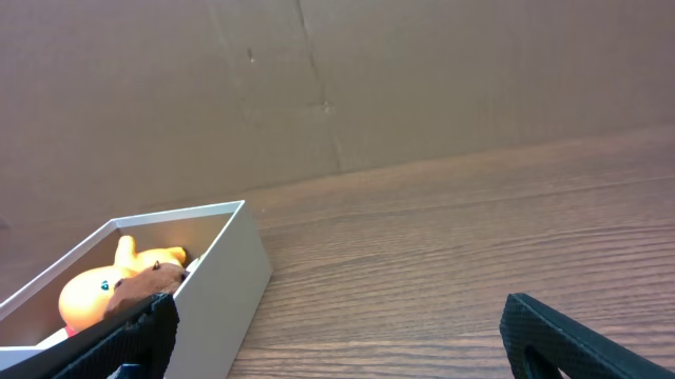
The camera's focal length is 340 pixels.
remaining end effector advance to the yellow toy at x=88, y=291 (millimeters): 163
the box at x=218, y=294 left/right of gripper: left
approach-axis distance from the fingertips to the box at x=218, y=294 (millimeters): 165
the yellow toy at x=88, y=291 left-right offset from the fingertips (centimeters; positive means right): -22.1
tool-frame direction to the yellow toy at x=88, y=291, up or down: down
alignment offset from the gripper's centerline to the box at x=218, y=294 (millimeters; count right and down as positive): (-104, 142)
